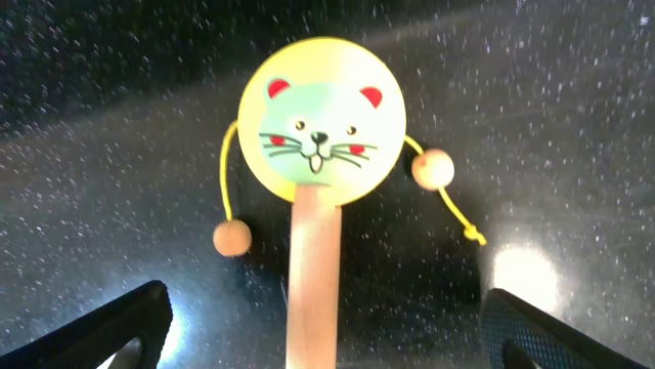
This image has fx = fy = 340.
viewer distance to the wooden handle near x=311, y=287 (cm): 9.5
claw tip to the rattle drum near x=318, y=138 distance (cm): 4.5
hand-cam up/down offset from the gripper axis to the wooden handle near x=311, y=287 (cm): up: 0.4
